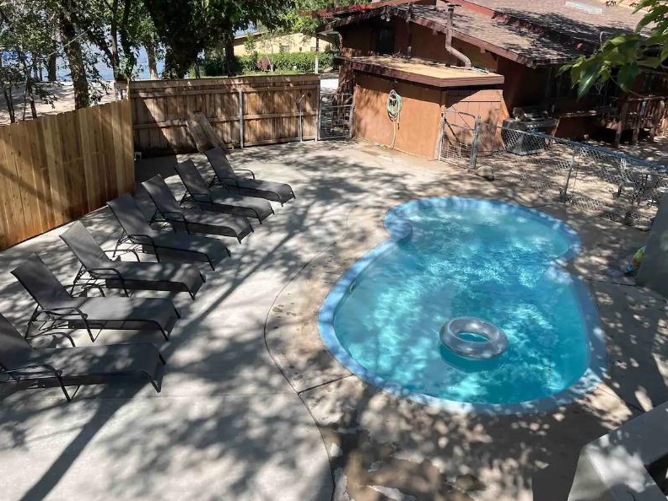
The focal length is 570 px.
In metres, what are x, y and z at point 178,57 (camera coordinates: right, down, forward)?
(-4.83, -5.98, 17.65)

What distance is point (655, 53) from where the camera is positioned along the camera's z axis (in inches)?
691

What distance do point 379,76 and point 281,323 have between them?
11329 mm

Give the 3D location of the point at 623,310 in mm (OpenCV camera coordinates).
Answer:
(4204, 875, 8276)

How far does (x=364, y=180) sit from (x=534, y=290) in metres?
5.39

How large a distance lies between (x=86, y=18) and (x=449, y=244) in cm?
1344

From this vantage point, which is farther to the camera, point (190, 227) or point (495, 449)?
point (190, 227)

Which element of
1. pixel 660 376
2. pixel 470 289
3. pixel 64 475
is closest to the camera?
pixel 64 475

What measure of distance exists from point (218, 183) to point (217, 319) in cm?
539

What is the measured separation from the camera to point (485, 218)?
12.4 meters

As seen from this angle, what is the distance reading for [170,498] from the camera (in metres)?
4.80

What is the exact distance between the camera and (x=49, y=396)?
19.4 ft

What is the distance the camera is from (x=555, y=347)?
8.22 metres

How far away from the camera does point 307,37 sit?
44.8 m

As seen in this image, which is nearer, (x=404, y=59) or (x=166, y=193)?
(x=166, y=193)

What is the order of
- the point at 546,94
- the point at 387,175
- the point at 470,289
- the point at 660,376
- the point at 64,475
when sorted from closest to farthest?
1. the point at 64,475
2. the point at 660,376
3. the point at 470,289
4. the point at 387,175
5. the point at 546,94

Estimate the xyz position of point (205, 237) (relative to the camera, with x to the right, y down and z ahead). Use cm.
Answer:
(-208, -21, 921)

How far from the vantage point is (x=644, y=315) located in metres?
8.17

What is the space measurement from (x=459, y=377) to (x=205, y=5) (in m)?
12.3

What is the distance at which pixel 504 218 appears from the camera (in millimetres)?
12234

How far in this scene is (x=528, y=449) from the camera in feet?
18.0

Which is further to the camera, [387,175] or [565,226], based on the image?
[387,175]

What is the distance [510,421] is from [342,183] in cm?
836
